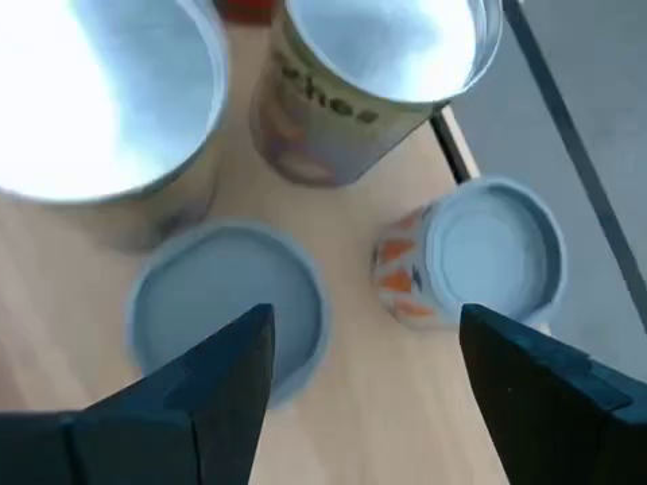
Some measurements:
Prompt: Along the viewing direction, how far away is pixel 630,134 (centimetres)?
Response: 146.1

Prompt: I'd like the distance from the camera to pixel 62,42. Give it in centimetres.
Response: 10.2

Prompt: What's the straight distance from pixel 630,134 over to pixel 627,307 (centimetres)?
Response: 58.6

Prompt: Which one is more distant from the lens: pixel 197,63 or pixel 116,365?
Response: pixel 116,365

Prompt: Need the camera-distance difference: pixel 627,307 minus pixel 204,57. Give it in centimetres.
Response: 126.4

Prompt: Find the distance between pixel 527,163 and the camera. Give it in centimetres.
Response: 133.9

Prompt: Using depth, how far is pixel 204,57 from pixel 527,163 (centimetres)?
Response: 140.6

